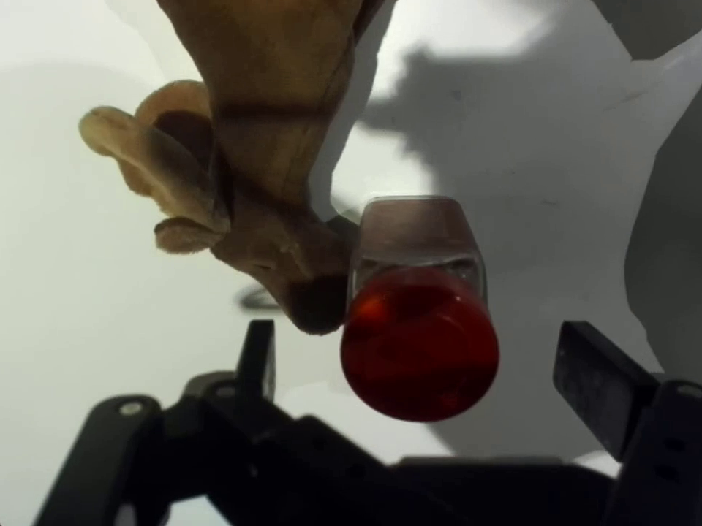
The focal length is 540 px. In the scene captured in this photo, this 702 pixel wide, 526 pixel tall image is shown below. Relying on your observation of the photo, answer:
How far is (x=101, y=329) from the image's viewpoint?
286 mm

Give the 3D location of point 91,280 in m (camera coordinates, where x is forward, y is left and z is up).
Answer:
(0.275, 0.137, -0.009)

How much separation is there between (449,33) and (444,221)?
78 mm

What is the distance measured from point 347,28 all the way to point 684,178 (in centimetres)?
15.6

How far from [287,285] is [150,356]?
0.401 ft

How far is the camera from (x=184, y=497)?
0.112 metres

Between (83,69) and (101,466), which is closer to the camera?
(101,466)

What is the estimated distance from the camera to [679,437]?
97 mm

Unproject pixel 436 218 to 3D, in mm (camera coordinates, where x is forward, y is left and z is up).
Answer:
(204, -32, 17)

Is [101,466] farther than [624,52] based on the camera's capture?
No

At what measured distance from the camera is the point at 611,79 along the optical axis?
22.0 cm

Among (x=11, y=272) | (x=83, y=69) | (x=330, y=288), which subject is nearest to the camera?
(x=330, y=288)

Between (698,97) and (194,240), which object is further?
(698,97)

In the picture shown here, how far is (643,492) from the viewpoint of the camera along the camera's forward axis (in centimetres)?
8.1

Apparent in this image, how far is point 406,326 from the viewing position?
0.485 ft

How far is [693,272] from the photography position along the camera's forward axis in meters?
0.247

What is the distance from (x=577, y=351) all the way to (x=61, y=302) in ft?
0.837

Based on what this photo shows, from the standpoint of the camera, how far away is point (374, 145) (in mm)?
237

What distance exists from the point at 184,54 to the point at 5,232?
13.8cm

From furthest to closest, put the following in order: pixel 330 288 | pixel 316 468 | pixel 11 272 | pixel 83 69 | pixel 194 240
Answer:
1. pixel 11 272
2. pixel 83 69
3. pixel 330 288
4. pixel 194 240
5. pixel 316 468

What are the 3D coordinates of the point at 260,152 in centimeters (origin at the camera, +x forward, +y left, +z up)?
(19.2, 3.3, 4.0)

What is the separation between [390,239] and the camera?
187 millimetres

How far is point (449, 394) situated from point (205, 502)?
23.4cm
